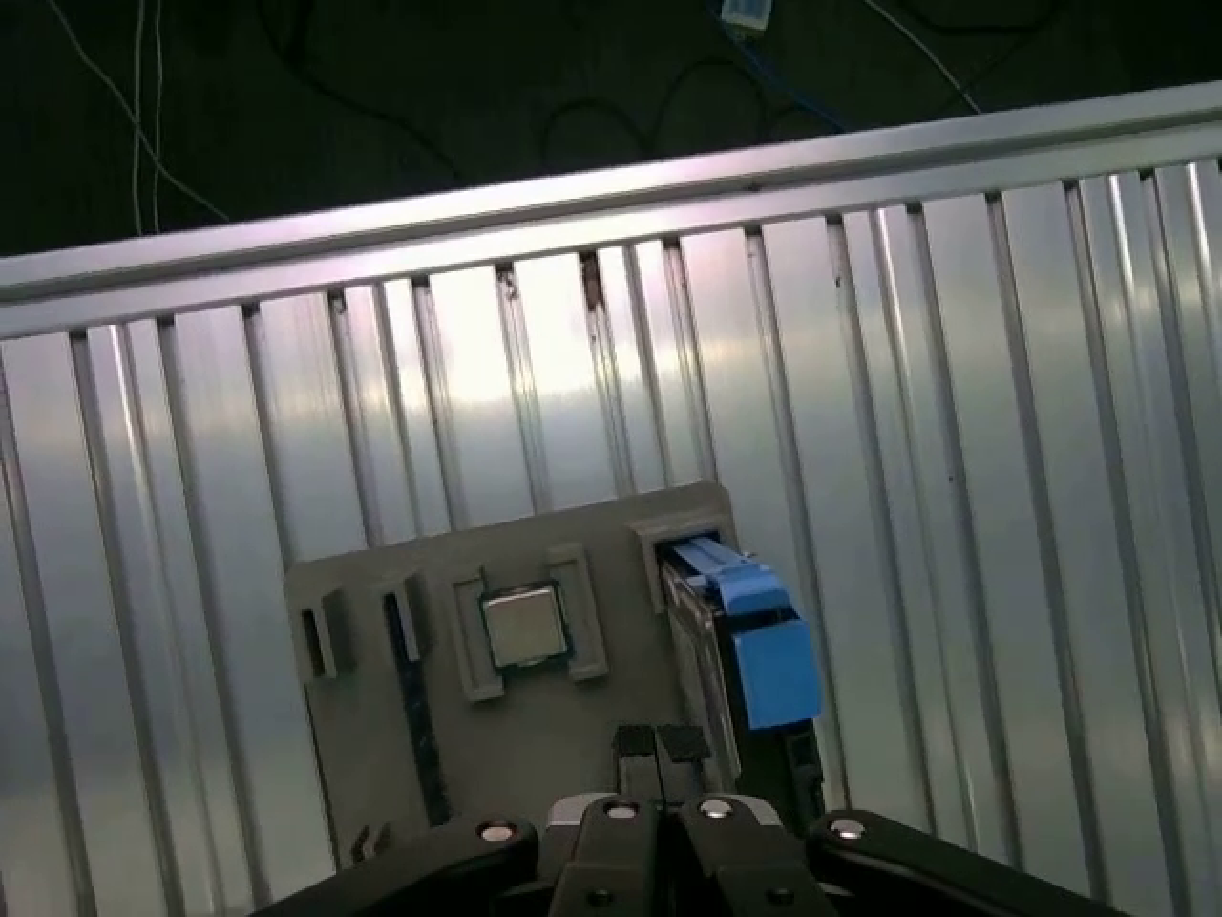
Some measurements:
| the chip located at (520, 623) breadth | 34 mm. |
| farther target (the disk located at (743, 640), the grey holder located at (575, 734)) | The grey holder. |
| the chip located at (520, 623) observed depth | 336 mm. |
